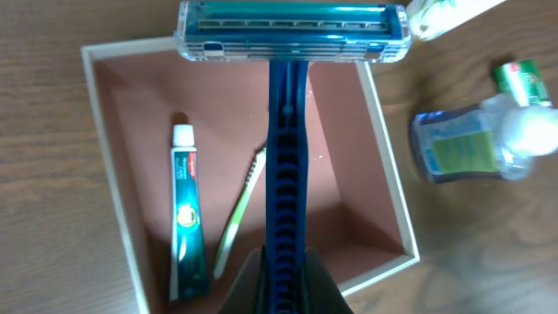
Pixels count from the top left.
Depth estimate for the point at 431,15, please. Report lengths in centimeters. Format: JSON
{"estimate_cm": 31.0}

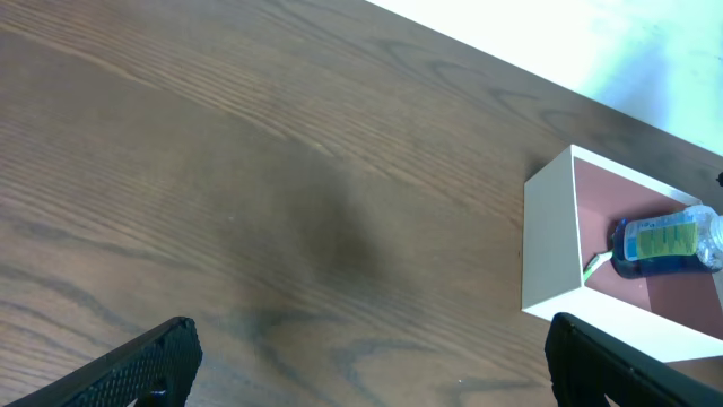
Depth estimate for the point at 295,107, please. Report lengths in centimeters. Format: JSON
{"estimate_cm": 46.7}

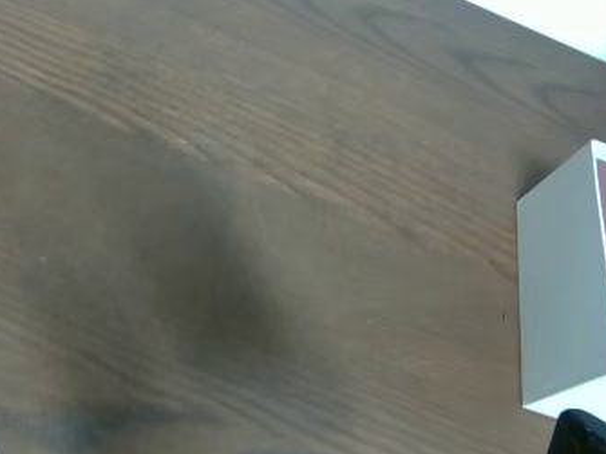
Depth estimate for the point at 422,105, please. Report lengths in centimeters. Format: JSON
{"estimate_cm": 55.7}

